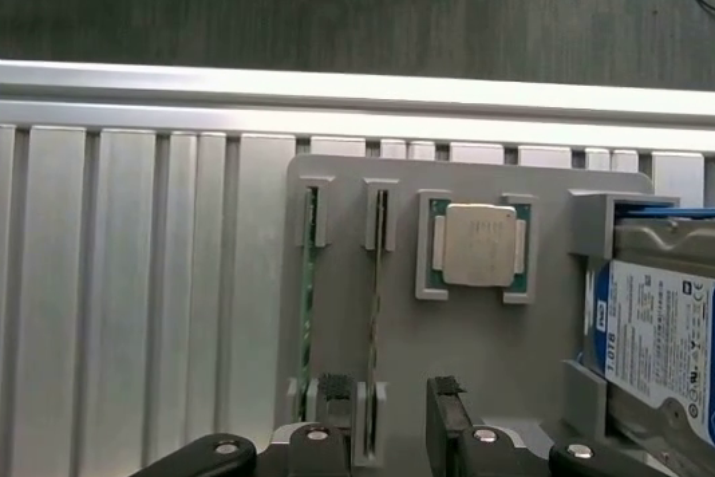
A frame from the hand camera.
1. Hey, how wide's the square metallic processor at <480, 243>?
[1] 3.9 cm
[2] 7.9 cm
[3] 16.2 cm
[1]
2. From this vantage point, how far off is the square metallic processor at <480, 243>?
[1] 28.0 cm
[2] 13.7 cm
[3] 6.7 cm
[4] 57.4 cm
[1]
